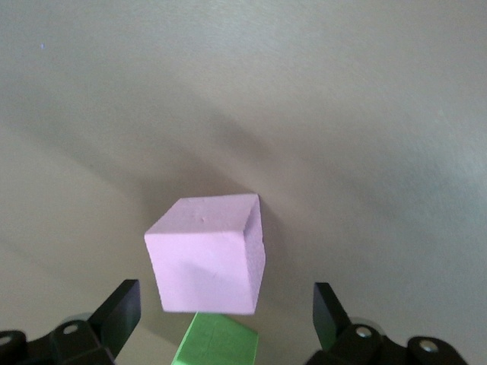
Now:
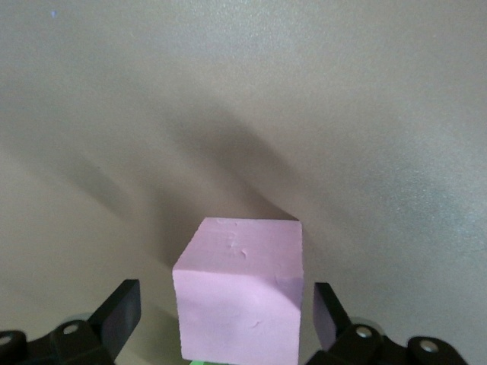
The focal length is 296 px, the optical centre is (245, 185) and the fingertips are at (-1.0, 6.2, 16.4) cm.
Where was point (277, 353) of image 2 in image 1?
[234, 298]
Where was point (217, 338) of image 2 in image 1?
[187, 289]
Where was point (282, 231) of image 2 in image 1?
[239, 202]
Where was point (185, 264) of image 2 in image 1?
[154, 230]
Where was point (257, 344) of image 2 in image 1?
[218, 292]
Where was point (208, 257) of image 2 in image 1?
[174, 224]
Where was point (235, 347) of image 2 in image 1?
[201, 296]
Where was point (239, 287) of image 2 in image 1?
[196, 244]
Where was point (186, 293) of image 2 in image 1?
[157, 253]
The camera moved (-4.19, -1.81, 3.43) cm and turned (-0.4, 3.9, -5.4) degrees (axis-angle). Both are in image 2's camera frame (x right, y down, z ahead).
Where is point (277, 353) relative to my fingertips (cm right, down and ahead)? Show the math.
Match in image 1: (234, 298)
Lens distortion: small
Without the rotation = (234, 298) rotated by (0.4, -3.9, 5.4) degrees = (203, 294)
Disparity in x = 203 - 277 = -74 px
Pixels from centre = 203 - 245 = -42 px
Depth = (focal length * move right - pixels from centre * move ahead) / disparity = (296 * (-4.19) - (-42) * 3.43) / (-74) = (-1240.24 - (-144.06)) / (-74) = -1096.18 / (-74) = 14.8 cm
Right of the camera = (x - centre x) * depth / focal length = (277 - 245) * 14.8 / 296 = 1.6 cm
Down from the camera = (y - centre y) * depth / focal length = (353 - 185) * 14.8 / 296 = 8.4 cm
From the fingertips = (right, down, depth) - fingertips = (1.6, 8.4, 14.8) - (-1.0, 6.2, 16.4) = (2.6, 2.2, -1.6) cm
Between the fingers? no
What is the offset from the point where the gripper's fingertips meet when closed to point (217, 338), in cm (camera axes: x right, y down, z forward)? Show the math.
Match in image 1: (187, 289)
Lens distortion: small
Without the rotation = (187, 289) rotated by (0.4, -3.9, 5.4) degrees = (156, 281)
Disparity in x = 156 - 217 = -61 px
Pixels from centre = 156 - 245 = -89 px
Depth = (focal length * move right - pixels from centre * move ahead) / disparity = (296 * (-4.19) - (-89) * 3.43) / (-61) = (-1240.24 - (-305.27)) / (-61) = -934.97 / (-61) = 15.3 cm
Right of the camera = (x - centre x) * depth / focal length = (217 - 245) * 15.3 / 296 = -1.4 cm
Down from the camera = (y - centre y) * depth / focal length = (338 - 185) * 15.3 / 296 = 7.9 cm
From the fingertips = (right, down, depth) - fingertips = (-1.4, 7.9, 15.3) - (-1.0, 6.2, 16.4) = (-0.4, 1.7, -1.1) cm
Between the fingers? maybe
